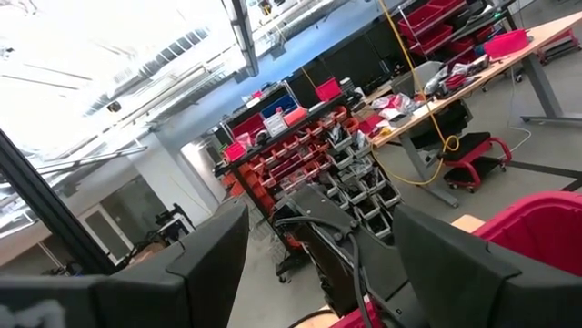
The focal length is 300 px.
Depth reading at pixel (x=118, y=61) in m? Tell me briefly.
It's 3.48 metres away.
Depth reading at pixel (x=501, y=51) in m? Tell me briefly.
It's 2.20 metres away.
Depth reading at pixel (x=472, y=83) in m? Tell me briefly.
It's 2.10 metres away.
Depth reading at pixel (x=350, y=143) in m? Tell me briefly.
It's 2.12 metres away.
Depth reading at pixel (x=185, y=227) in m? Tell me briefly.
It's 5.08 metres away.
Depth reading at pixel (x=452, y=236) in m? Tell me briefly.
It's 0.08 metres away.
